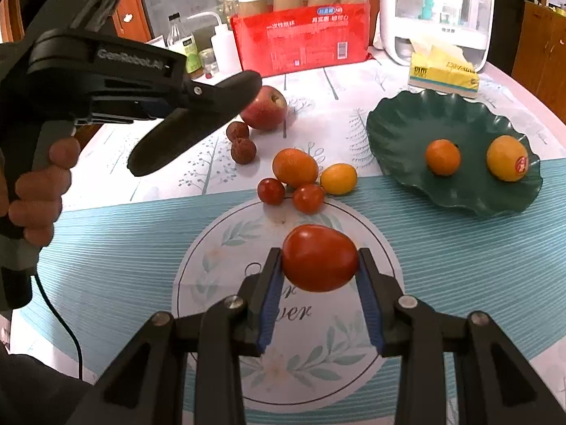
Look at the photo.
A grasp on the orange fruit at pixel (294, 168) requires a jaw opening of about 46 mm.
The red tomato at pixel (319, 257) has a width of 35 mm.
Straight-line distance, the yellow fruit at pixel (506, 157) to the orange fruit at pixel (294, 168): 230 mm.
Looking at the red tomato at pixel (319, 257) and the yellow fruit at pixel (506, 157), the one further back is the yellow fruit.
From the camera's viewpoint, the farther of the dark green scalloped plate at pixel (400, 127) and the orange fruit at pixel (294, 168) is the dark green scalloped plate.
